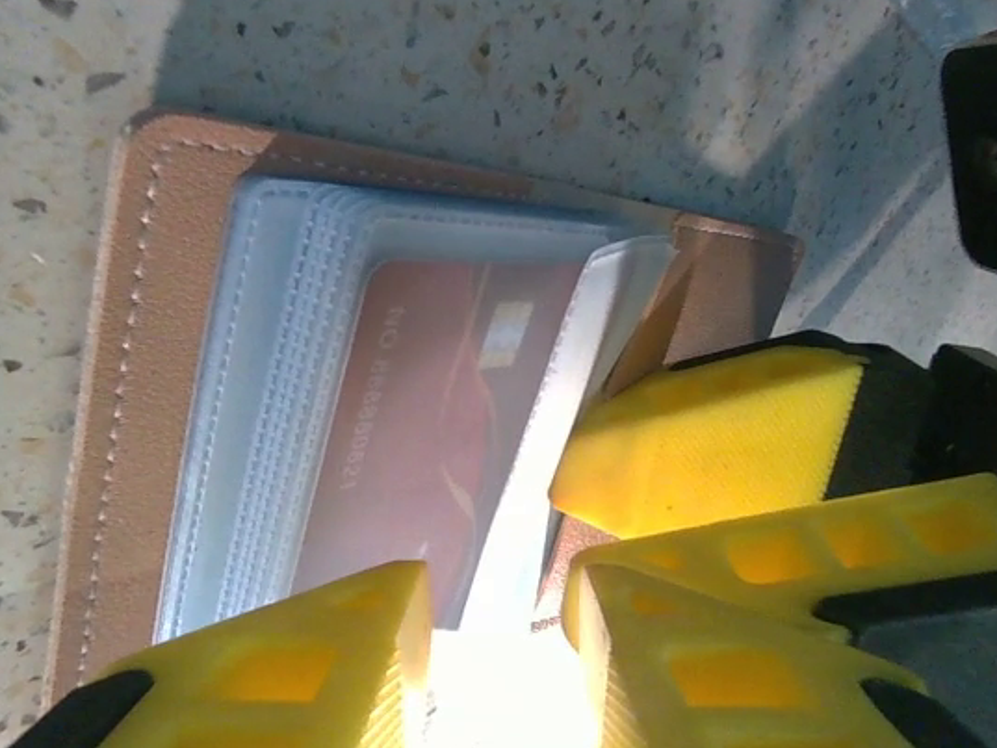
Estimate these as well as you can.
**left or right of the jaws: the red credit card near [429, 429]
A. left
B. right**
A.

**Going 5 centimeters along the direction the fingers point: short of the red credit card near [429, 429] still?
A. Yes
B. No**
B.

